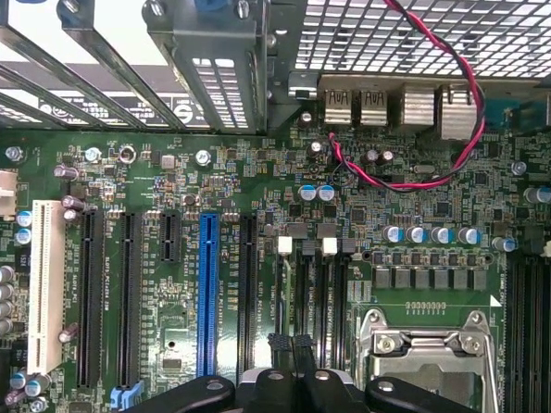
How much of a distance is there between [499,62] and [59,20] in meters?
0.16

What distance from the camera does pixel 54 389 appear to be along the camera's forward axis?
0.19 metres

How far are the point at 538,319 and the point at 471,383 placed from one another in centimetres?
5.1

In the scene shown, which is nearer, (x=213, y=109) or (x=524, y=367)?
(x=213, y=109)

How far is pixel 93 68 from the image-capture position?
0.12m

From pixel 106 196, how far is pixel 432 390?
205 mm

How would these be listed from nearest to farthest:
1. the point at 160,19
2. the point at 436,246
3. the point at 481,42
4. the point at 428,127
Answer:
1. the point at 160,19
2. the point at 481,42
3. the point at 428,127
4. the point at 436,246

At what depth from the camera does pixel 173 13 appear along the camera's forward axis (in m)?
0.09

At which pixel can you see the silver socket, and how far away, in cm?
(432, 348), 19.2 cm

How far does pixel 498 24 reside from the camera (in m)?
0.12

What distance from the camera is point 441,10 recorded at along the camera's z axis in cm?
11.2

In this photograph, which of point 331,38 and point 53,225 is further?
point 53,225

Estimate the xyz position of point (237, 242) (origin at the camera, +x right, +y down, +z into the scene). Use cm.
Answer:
(-2.0, 1.9, 19.7)

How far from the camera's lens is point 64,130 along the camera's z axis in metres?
0.20

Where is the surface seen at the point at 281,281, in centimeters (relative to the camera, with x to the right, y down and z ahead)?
(0.4, 4.0, 19.7)

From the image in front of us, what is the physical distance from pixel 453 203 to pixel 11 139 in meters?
0.24

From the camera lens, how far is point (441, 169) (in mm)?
201

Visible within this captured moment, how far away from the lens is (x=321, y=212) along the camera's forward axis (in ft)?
0.65
